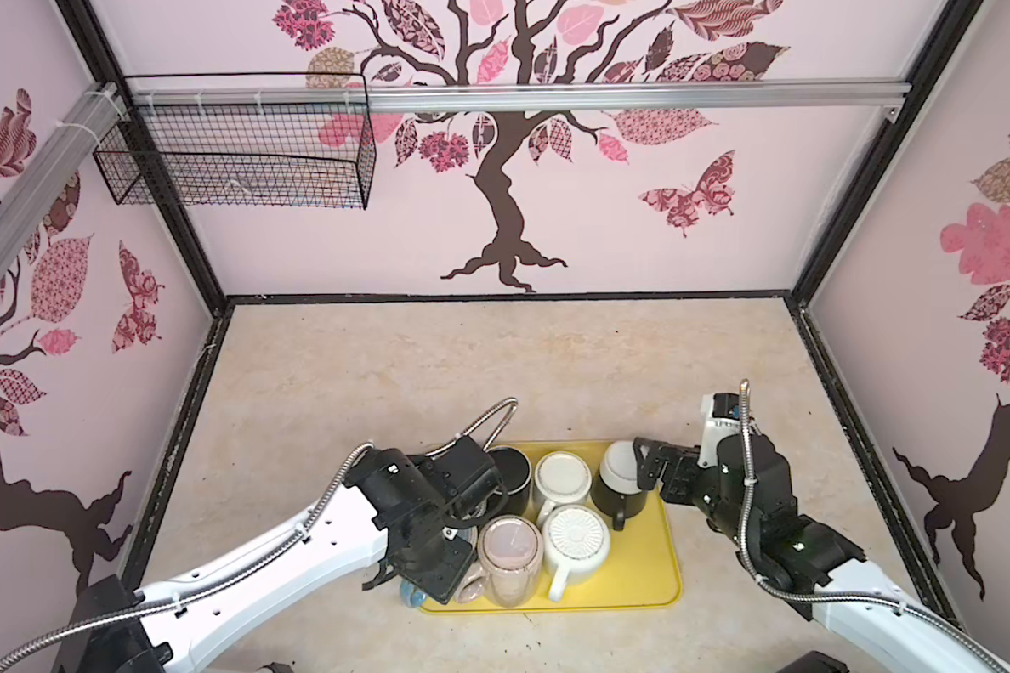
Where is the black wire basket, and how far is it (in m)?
(176, 138), 0.966 m
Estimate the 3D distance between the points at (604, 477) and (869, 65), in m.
0.752
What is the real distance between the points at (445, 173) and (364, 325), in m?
0.331
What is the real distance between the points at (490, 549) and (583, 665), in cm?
20.4
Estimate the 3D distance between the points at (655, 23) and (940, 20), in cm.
39.7
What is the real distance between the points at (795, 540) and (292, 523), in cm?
47.6
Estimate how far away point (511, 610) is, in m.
0.847
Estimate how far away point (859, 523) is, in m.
0.943
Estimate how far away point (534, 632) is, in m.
0.839
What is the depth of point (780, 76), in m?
0.950
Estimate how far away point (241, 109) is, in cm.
93.4
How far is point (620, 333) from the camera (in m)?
1.185
